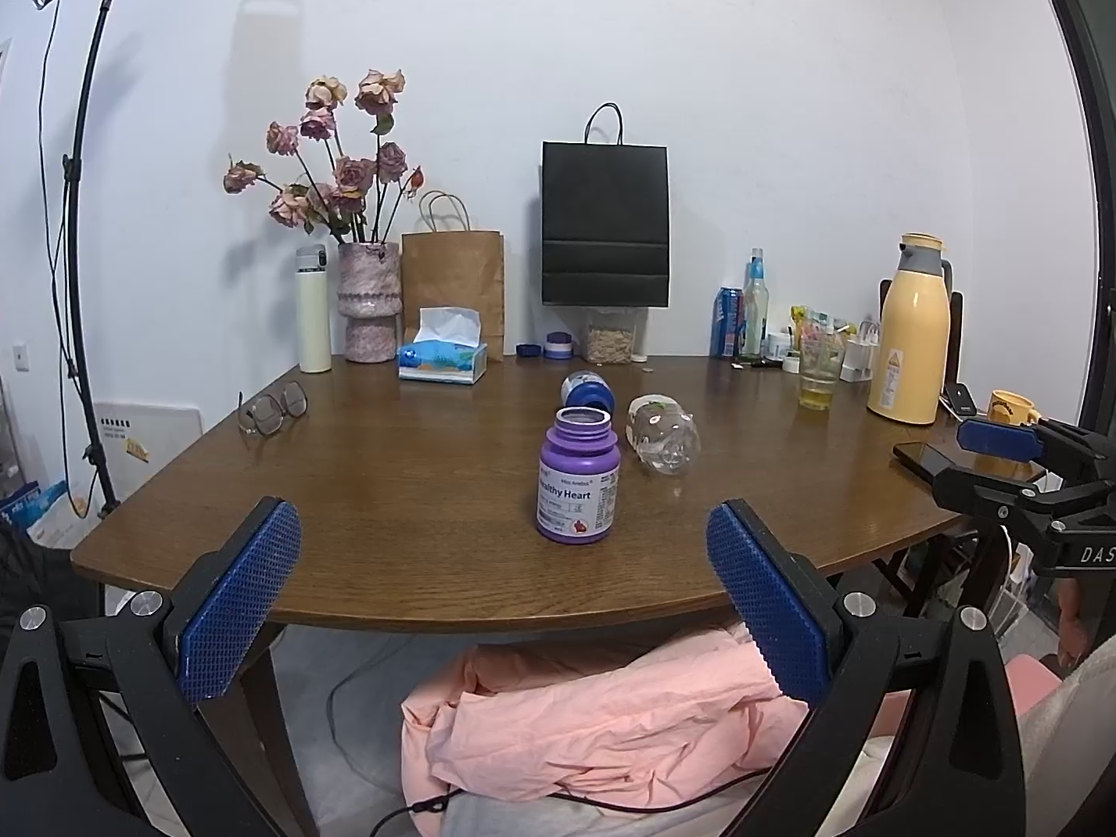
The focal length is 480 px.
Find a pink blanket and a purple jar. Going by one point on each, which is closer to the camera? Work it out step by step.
Pink blanket: pixel (515, 723), depth ≈ 26.4 cm
Purple jar: pixel (576, 493), depth ≈ 34.5 cm
Compare the depths: 26.4 < 34.5
Closer: pink blanket
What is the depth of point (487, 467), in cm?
49.5
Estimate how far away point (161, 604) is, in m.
0.06
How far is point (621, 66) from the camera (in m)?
0.92
